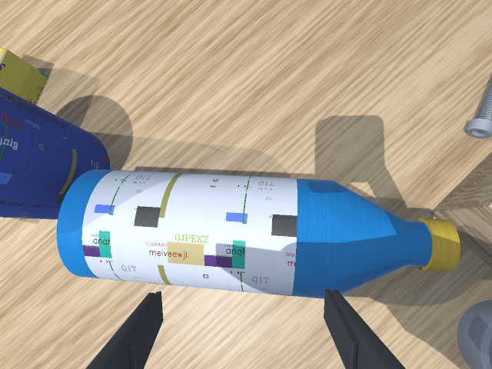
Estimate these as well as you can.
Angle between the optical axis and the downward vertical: 10°
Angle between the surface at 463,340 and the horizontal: 82°
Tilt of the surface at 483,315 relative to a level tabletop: 85°
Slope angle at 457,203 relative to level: 90°
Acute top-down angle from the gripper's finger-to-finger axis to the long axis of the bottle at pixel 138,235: 4°
